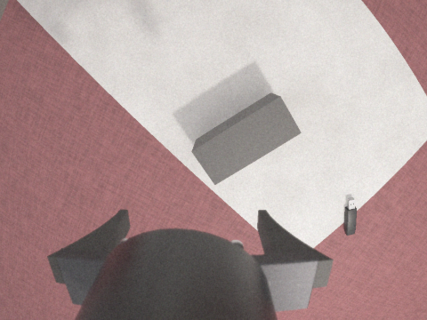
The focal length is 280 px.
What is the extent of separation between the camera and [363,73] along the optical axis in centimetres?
26.1

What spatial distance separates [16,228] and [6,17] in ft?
0.935

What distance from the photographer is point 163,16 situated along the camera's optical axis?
0.251m

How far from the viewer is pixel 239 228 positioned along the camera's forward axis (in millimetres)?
318

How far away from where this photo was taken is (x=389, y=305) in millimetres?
364

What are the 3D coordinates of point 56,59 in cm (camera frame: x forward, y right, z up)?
(26.4, -17.3, 11.0)

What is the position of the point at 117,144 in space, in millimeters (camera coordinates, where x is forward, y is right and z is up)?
(291, -104, 17)

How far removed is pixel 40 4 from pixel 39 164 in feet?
0.618

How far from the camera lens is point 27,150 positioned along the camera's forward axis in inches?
11.64

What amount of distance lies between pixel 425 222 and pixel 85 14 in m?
0.502

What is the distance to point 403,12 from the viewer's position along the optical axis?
0.778ft

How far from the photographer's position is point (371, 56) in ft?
0.837

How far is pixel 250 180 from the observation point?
11.80 inches

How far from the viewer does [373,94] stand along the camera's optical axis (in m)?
0.267

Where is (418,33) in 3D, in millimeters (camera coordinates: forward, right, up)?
(243, 235, 147)
